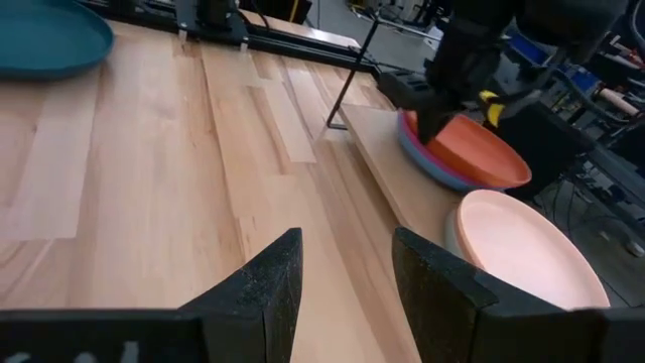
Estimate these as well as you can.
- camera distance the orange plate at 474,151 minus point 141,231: 21.2 cm.
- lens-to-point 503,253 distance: 36.6 cm.
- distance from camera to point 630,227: 218.8 cm.
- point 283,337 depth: 7.5 cm.
